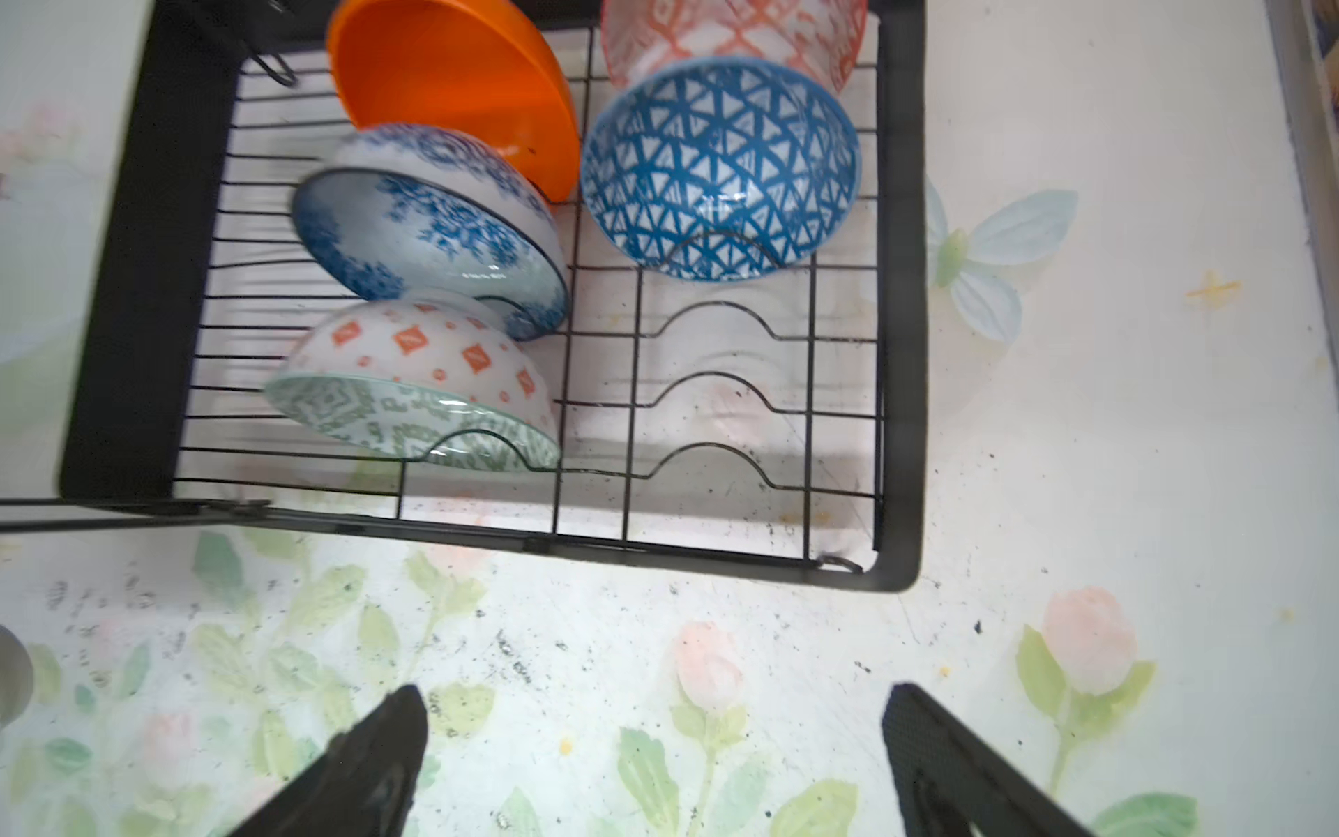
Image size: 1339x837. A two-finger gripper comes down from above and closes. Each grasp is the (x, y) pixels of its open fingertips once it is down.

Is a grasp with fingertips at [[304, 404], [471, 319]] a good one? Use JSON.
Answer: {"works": false, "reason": "slips"}

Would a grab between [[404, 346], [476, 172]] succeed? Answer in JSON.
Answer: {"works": false, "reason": "finger_hits_object"}

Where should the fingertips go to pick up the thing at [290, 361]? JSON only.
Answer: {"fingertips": [[345, 451], [410, 262]]}

